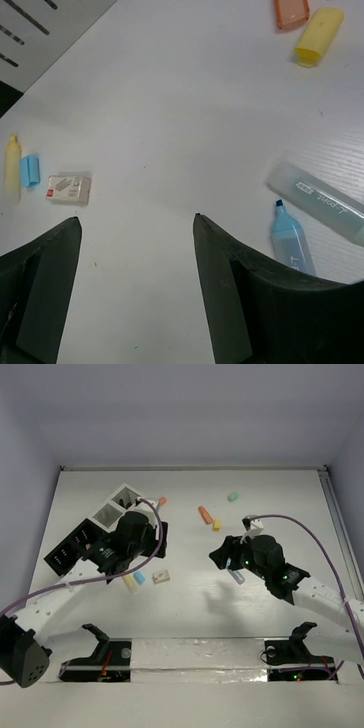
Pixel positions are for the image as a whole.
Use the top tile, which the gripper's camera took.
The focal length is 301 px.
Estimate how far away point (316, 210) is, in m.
0.225
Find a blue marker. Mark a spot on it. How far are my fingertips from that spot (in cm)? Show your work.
Where the fingertips would meet: at (136, 223), depth: about 14.9 cm
Blue marker: at (292, 241), depth: about 22.6 cm
Ahead = object depth - fingertip depth = 22.6 - 14.9 = 7.7 cm
Right of the fingertips: about 11.6 cm
Down from the fingertips: about 2.4 cm
Straight-line distance = sqrt(ahead^2 + right^2 + down^2) = sqrt(7.7^2 + 11.6^2 + 2.4^2) = 14.1 cm
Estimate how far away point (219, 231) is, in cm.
12.0
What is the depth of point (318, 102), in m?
0.248
